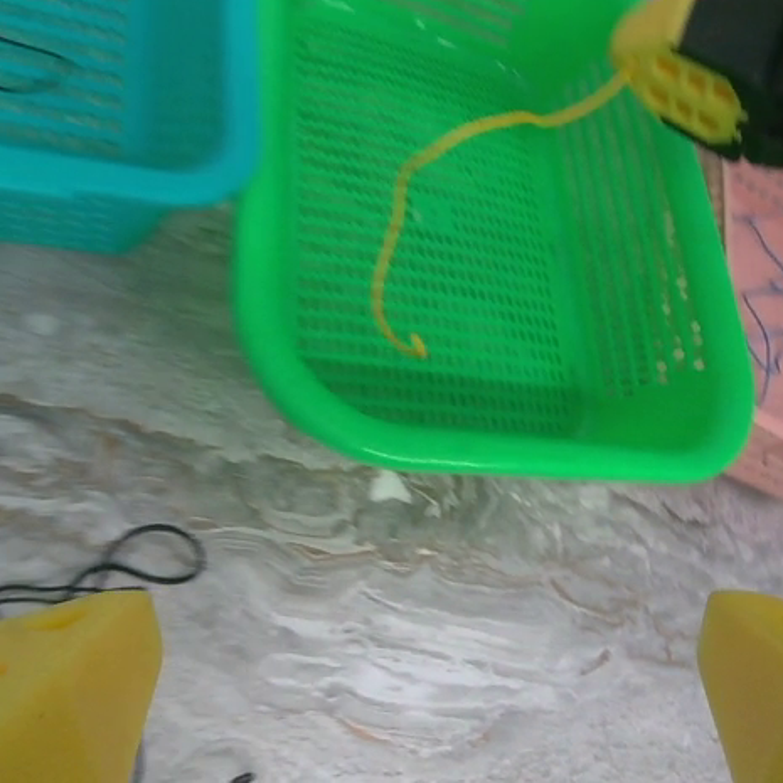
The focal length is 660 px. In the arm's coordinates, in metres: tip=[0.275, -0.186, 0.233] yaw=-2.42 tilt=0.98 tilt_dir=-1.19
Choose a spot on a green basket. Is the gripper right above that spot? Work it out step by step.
Green basket: pixel (558, 276)
Where the gripper would land: (190, 674)
Offset right in the picture ~ 0.198 m
Offset up in the picture ~ 0.246 m
Picture right, in the arm's axes = (cos(yaw), sin(yaw)) = (cos(-2.42), sin(-2.42)) = (-0.751, -0.661)
Picture up, in the arm's axes = (-sin(yaw), cos(yaw)) = (0.661, -0.751)
Move = offset right * picture right + offset up * picture up = 0.198 * (-0.751, -0.661) + 0.246 * (0.661, -0.751) = (0.014, -0.316) m
Goal = tip + move = (0.275, -0.186) + (0.014, -0.316) = (0.289, -0.502) m
Length of the move = sqrt(0.014**2 + (-0.316)**2) = 0.316 m
Lined up (within 0.02 m)? 0.316 >= 0.02, so no
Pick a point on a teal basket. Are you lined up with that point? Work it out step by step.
Teal basket: pixel (143, 133)
Where the gripper would land: (190, 674)
Offset right in the picture ~ -0.064 m
Offset up in the picture ~ 0.257 m
Picture right, in the arm's axes = (cos(yaw), sin(yaw)) = (cos(-2.42), sin(-2.42)) = (-0.751, -0.661)
Picture up, in the arm's axes = (-sin(yaw), cos(yaw)) = (0.661, -0.751)
Move = offset right * picture right + offset up * picture up = -0.064 * (-0.751, -0.661) + 0.257 * (0.661, -0.751) = (0.218, -0.151) m
Goal = tip + move = (0.275, -0.186) + (0.218, -0.151) = (0.493, -0.337) m
Length of the move = sqrt(0.218**2 + (-0.151)**2) = 0.265 m
Lined up (within 0.02 m)? 0.265 >= 0.02, so no
